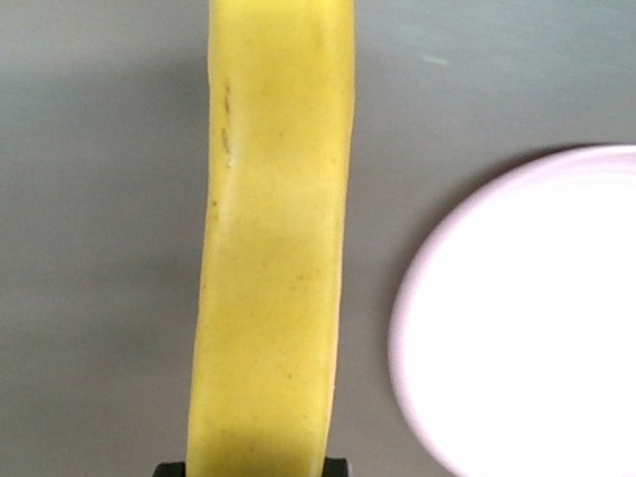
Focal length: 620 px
From where the picture was taken, point (172,281) is about 33.3 centimeters away.
Point (298,311) and point (448,331) are 19.8 centimeters apart.
The straight-line distance between point (172,281) and point (95,97) is 10.3 centimeters.
The straight-line distance between point (305,233) and point (240,187) is 1.8 centimeters.
Of the two, point (78,102) and point (240,187), the one nearest the camera is point (240,187).
Measured from the camera, the closer of point (448,331) and point (305,233) is point (305,233).
